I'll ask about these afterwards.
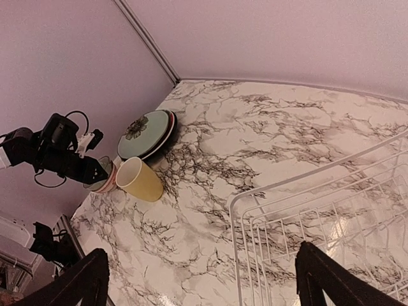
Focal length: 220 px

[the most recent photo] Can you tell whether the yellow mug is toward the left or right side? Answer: left
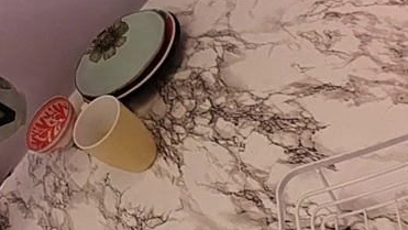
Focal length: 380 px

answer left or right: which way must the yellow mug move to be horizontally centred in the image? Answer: right
